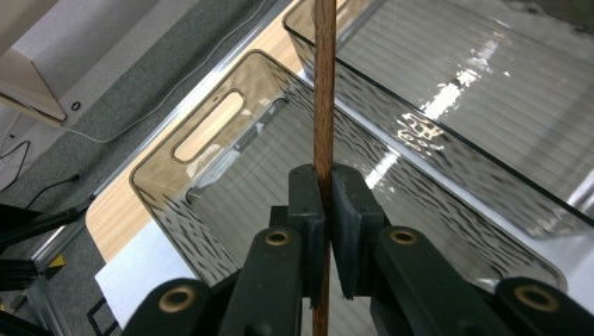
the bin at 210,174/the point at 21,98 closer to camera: the bin at 210,174
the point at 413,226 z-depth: 250 mm
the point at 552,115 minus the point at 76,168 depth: -1107 mm
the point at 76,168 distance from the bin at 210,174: 1376 mm
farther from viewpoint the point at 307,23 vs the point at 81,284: the point at 81,284
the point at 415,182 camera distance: 216 mm
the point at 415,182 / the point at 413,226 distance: 52 mm
